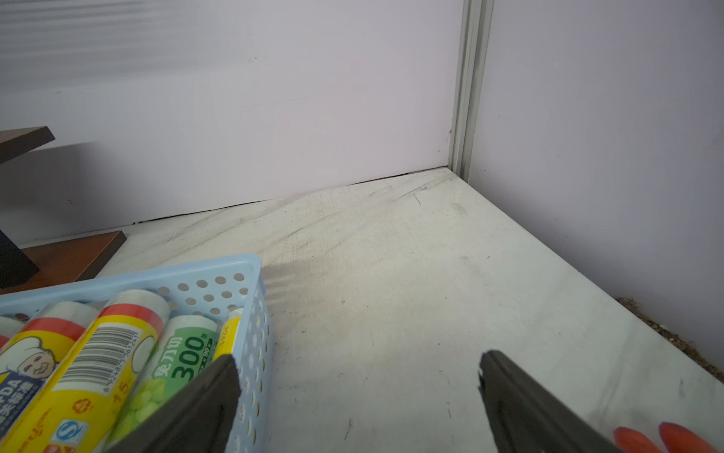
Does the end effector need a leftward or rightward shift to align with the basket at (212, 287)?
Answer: Left.
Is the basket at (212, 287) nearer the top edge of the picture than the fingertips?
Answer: Yes.
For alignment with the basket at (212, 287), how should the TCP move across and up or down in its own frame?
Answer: Left 0.124 m, then down 0.053 m.
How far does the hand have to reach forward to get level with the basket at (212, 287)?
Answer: Approximately 0.105 m.
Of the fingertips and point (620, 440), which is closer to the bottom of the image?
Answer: Point (620, 440).
